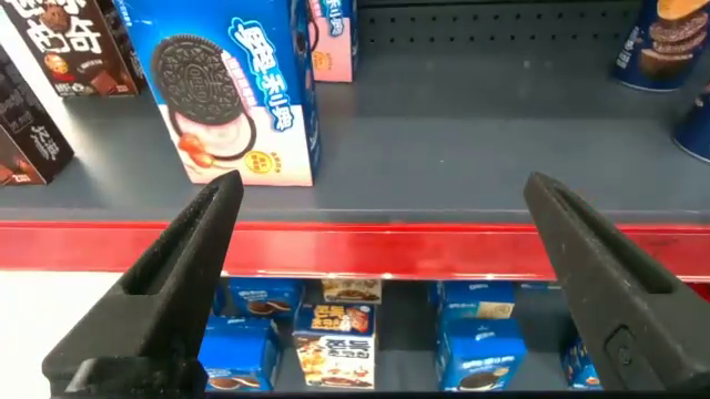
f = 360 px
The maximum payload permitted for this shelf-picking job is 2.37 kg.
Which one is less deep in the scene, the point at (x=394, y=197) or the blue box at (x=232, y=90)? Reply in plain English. The blue box at (x=232, y=90).
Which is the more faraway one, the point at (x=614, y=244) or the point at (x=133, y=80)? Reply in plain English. The farther one is the point at (x=133, y=80).
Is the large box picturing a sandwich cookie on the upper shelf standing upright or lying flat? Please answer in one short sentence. The box is standing upright.
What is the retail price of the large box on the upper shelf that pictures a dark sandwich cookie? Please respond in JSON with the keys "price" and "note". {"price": null, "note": "The price cannot be determined from the photo."}
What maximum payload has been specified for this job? 2.37 kg.
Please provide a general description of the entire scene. The photo shows two dark shelf levels stocked with packaged snacks, with a red strip running along the front edge of the upper shelf. The upper level holds several boxes on the left and cylindrical blue containers on the right, while the lower level holds mostly blue packages. Two dark gripper fingers extend into view from the lower left and lower right.
